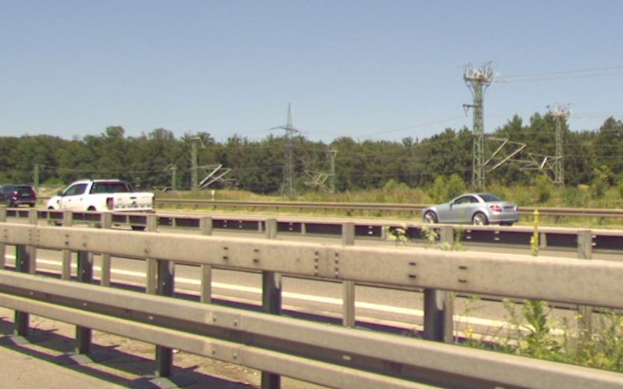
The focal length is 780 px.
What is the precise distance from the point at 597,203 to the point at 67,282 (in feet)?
87.0

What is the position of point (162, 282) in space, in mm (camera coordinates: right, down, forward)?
(-2412, 1413, 13555)

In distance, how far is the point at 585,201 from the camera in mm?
35374

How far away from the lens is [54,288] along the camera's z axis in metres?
12.9

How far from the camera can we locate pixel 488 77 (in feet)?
198

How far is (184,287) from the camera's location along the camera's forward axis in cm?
1306

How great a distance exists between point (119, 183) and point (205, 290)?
50.8 feet

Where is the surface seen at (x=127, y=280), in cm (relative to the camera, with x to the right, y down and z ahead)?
(-307, 142, 1400)

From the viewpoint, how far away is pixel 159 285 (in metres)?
13.2

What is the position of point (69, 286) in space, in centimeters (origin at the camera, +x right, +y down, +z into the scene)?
(-376, 140, 1310)

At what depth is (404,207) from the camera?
43.0 meters

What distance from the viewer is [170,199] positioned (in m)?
26.3

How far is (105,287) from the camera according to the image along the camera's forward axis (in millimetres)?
12295

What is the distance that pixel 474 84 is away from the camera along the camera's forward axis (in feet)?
200

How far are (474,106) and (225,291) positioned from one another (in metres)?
51.9

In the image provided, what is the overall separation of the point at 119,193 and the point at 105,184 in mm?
1030
